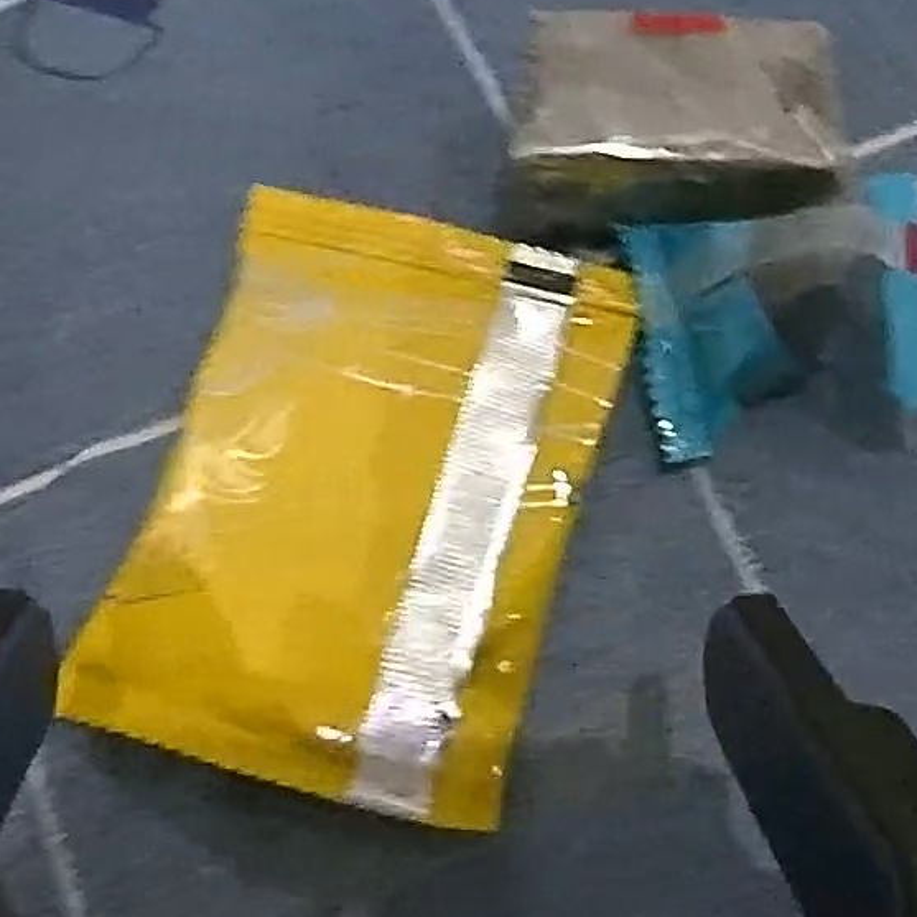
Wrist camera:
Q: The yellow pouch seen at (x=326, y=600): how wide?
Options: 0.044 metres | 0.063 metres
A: 0.063 metres
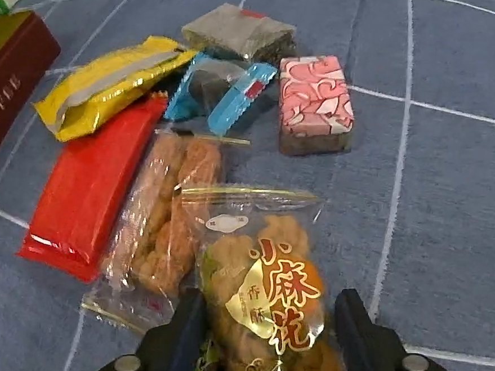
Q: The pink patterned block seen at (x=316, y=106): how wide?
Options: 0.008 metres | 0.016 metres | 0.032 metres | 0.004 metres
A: 0.032 metres
